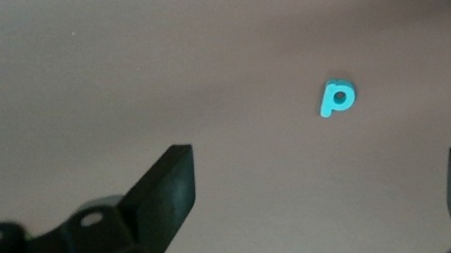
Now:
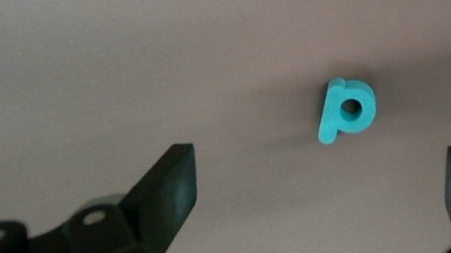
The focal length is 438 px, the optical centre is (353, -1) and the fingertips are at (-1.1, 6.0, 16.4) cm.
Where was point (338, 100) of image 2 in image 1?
[332, 92]
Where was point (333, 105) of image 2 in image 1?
[329, 94]
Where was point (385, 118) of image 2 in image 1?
[360, 102]
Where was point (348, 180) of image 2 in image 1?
[338, 138]
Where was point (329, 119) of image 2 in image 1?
[327, 103]
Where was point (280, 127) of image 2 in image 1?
[296, 108]
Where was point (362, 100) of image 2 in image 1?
[347, 92]
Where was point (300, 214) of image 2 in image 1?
[308, 159]
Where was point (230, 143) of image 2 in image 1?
[265, 118]
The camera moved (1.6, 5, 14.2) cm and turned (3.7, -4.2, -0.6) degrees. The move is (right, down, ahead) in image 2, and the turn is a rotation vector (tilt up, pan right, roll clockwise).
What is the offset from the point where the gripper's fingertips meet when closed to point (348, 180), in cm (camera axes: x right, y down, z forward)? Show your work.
Same point in image 1: (338, 138)
Lens distortion: small
With the camera's turn undone = (338, 138) rotated by (-3.7, 4.2, 0.6) degrees = (369, 170)
Shift in x = 369 - 348 = 21 px
Pixels from centre = 369 - 353 = 16 px
Depth = (focal length * move right - pixels from centre * move ahead) / shift = (438 * 1.6 - 16 * 14.2) / 21 = (700.8 - 227.2) / 21 = 473.6 / 21 = 22.6 cm
Right of the camera = (x - centre x) * depth / focal length = (348 - 353) * 22.6 / 438 = -0.3 cm
Down from the camera = (y - centre y) * depth / focal length = (180 - (-1)) * 22.6 / 438 = 9.3 cm
From the fingertips = (right, down, depth) - fingertips = (-0.3, 9.3, 22.6) - (-1.1, 6.0, 16.4) = (0.8, 3.3, 6.2) cm
Is that point where the fingertips would close? no
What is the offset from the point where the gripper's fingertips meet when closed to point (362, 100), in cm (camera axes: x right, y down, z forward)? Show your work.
Same point in image 1: (347, 92)
Lens distortion: small
With the camera's turn undone = (347, 92) rotated by (-3.7, 4.2, 0.6) degrees = (378, 122)
Shift in y = 122 - 100 = 22 px
Pixels from centre = 122 - (-1) = 123 px
Depth = (focal length * move down - pixels from centre * move ahead) / shift = (438 * 5 - 123 * 14.2) / 22 = (2190 - 1746.6) / 22 = 443.4 / 22 = 20.2 cm
Right of the camera = (x - centre x) * depth / focal length = (362 - 353) * 20.2 / 438 = 0.4 cm
Down from the camera = (y - centre y) * depth / focal length = (100 - (-1)) * 20.2 / 438 = 4.7 cm
From the fingertips = (right, down, depth) - fingertips = (0.4, 4.7, 20.2) - (-1.1, 6.0, 16.4) = (1.5, -1.3, 3.8) cm
Is that point where the fingertips would close? no
